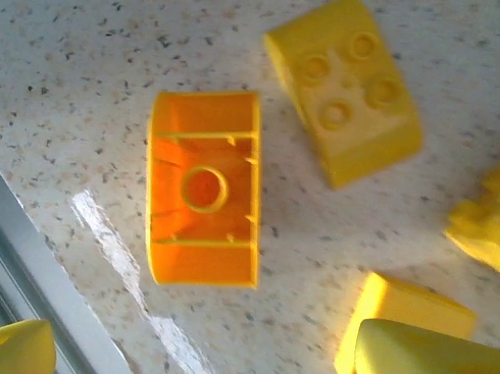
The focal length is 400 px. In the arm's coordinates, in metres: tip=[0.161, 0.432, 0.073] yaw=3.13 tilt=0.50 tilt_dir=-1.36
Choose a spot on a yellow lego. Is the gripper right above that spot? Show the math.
Yellow lego: at (341, 77)
Where the gripper would land: (223, 286)
Offset right in the picture ≈ 0.041 m
Offset up in the picture ≈ 0.070 m
Picture right, in the arm's axes = (cos(yaw), sin(yaw)) = (cos(3.13), sin(3.13)) = (-1.000, 0.012)
Picture up, in the arm's axes = (-sin(yaw), cos(yaw)) = (-0.012, -1.000)
Move = offset right × picture right + offset up × picture up = 0.041 × (-1.000, 0.012) + 0.070 × (-0.012, -1.000) = (-0.042, -0.070) m
Target = tip + move = (0.161, 0.432) + (-0.042, -0.070) = (0.119, 0.362) m
Length of the move = √((-0.042)² + (-0.070)²) = 0.082 m
Lined up (within 0.02 m)? 0.082 ≥ 0.02, so no
